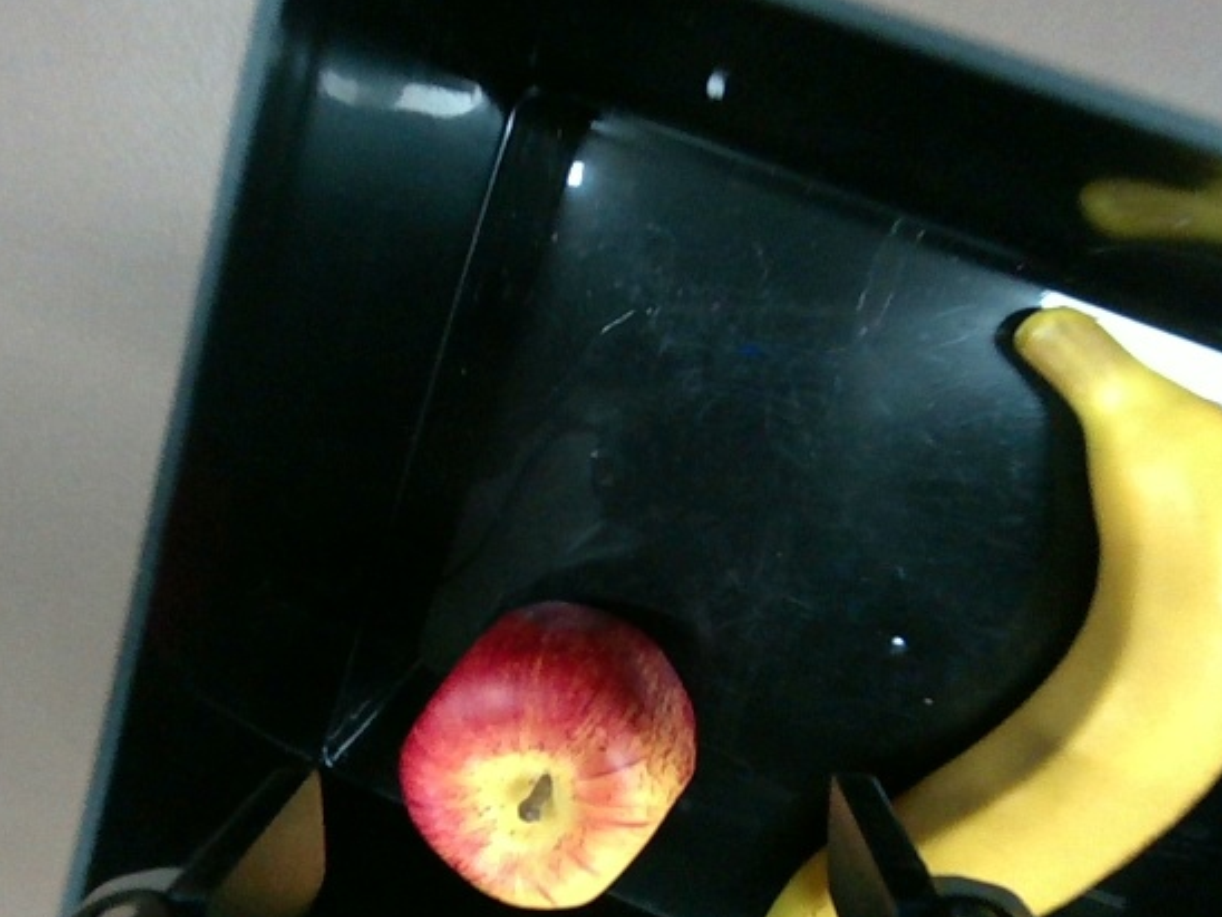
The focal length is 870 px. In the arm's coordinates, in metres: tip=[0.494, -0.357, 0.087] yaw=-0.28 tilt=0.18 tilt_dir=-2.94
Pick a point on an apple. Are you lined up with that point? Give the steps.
Apple: at (549, 753)
Going straight down, the gripper lands at: (604, 751)
Offset right in the picture ≈ -0.012 m
Offset up in the picture ≈ 0.000 m
Picture right, in the arm's axes = (cos(yaw), sin(yaw)) = (cos(-0.28), sin(-0.28)) = (0.961, -0.276)
Picture up, in the arm's axes = (-sin(yaw), cos(yaw)) = (0.276, 0.961)
Move = offset right × picture right + offset up × picture up = -0.012 × (0.961, -0.276) + 0.000 × (0.276, 0.961) = (-0.012, 0.003) m
Goal = tip + move = (0.494, -0.357) + (-0.012, 0.003) = (0.482, -0.354) m
Distance to move = √((-0.012)² + 0.003²) = 0.012 m
Lined up (within 0.02 m)? 0.012 < 0.02, so yes
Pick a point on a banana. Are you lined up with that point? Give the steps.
Banana: at (1153, 699)
Going straight down, the gripper lands at: (604, 751)
Offset right in the picture ≈ 0.123 m
Offset up in the picture ≈ 0.008 m
Picture right, in the arm's axes = (cos(yaw), sin(yaw)) = (cos(-0.28), sin(-0.28)) = (0.961, -0.276)
Picture up, in the arm's axes = (-sin(yaw), cos(yaw)) = (0.276, 0.961)
Move = offset right × picture right + offset up × picture up = 0.123 × (0.961, -0.276) + 0.008 × (0.276, 0.961) = (0.120, -0.026) m
Goal = tip + move = (0.494, -0.357) + (0.120, -0.026) = (0.614, -0.383) m
Distance to move = √(0.120² + (-0.026)²) = 0.123 m
Lined up (within 0.02 m)? 0.123 ≥ 0.02, so no
